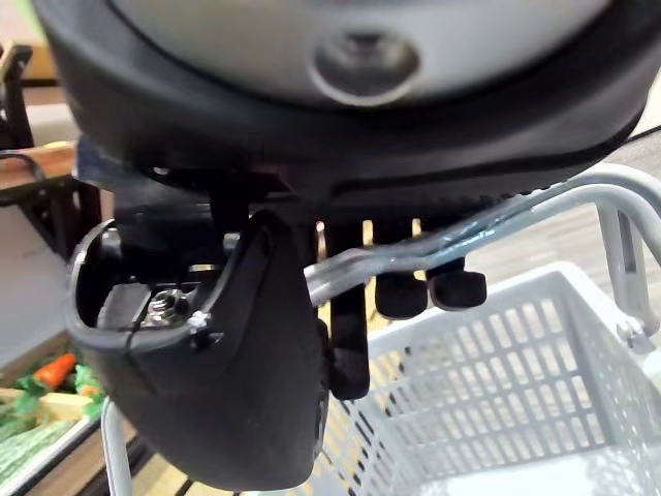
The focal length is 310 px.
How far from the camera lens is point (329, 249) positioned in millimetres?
119

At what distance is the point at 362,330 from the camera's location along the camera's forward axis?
0.115 metres

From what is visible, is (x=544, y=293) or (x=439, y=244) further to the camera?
(x=544, y=293)

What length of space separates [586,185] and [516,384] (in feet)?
0.813

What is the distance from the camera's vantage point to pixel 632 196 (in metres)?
0.100

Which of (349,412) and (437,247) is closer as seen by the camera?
(437,247)

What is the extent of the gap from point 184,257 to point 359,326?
0.235 feet

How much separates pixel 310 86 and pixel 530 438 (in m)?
0.368

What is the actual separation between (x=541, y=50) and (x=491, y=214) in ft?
0.210

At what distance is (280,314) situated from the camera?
0.214 feet

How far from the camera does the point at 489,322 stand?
29.6cm

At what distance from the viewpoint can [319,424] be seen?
90 millimetres

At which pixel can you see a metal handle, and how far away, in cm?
(495, 222), 9.9 cm

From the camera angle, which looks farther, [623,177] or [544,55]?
[623,177]

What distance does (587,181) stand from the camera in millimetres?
98

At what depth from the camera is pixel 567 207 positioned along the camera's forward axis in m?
0.101

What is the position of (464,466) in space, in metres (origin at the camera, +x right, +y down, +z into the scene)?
(0.137, 0.230, 0.336)

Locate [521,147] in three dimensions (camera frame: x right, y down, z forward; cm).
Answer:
(2.9, -1.7, 5.0)
